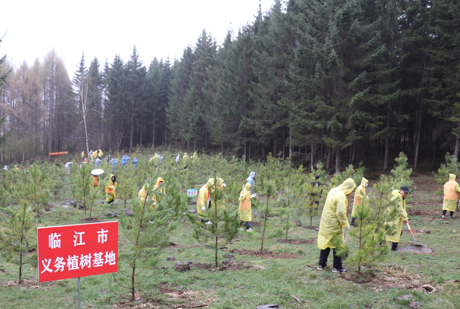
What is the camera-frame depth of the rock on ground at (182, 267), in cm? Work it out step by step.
Edge pixels: (174, 267), (189, 267)
Real span across the view ≈ 33.2 cm
Span in pixels = 189 - 174 = 15 px
Focal length ≈ 290 px
Distance = focal length · real span / span in pixels = 290 · 33.2 / 15 = 641.9 cm
